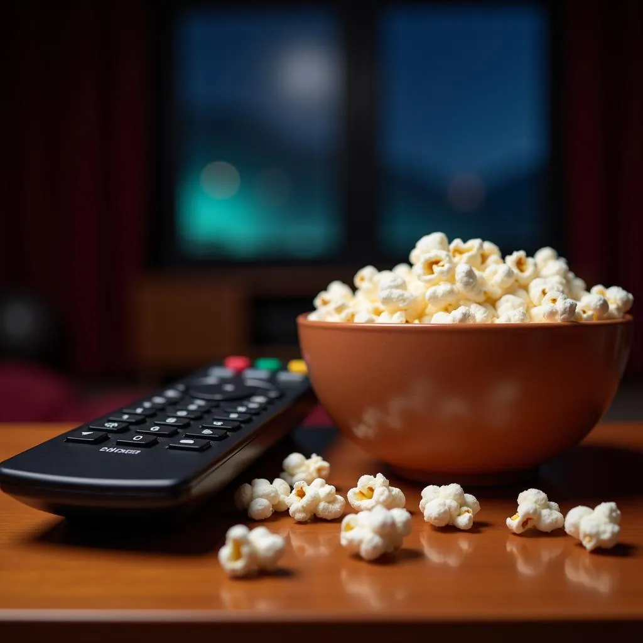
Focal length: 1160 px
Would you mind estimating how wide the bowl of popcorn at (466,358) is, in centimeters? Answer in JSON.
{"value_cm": 15.0}

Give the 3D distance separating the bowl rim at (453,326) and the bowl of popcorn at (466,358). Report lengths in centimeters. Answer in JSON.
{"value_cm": 1.6}

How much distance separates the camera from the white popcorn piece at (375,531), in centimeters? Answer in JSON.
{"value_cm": 46.3}

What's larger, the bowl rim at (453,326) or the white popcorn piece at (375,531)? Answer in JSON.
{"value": "bowl rim"}

